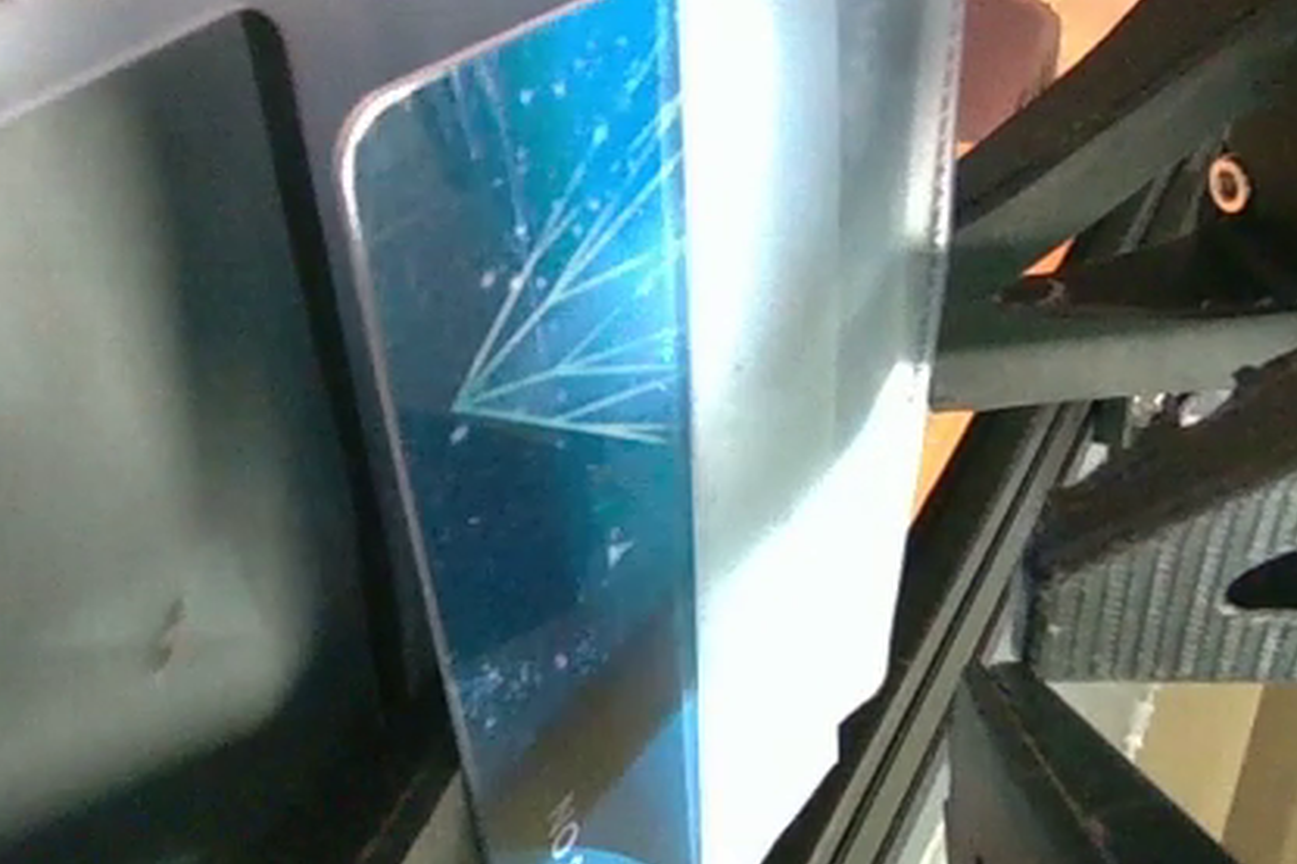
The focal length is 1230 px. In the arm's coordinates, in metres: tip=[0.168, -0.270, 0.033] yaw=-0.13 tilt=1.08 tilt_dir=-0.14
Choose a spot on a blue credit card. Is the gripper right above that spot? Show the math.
Blue credit card: pixel (512, 179)
Going straight down, the gripper lands at: (688, 723)
Offset right in the picture ≈ -0.015 m
Offset up in the picture ≈ 0.051 m
Picture right, in the arm's axes = (cos(yaw), sin(yaw)) = (cos(-0.13), sin(-0.13)) = (0.992, -0.130)
Picture up, in the arm's axes = (-sin(yaw), cos(yaw)) = (0.130, 0.992)
Move = offset right × picture right + offset up × picture up = -0.015 × (0.992, -0.130) + 0.051 × (0.130, 0.992) = (-0.008, 0.053) m
New position = tip + move = (0.168, -0.270) + (-0.008, 0.053) = (0.160, -0.217) m
Distance to move = √((-0.008)² + 0.053²) = 0.054 m
Lined up (within 0.02 m)? 0.054 ≥ 0.02, so no
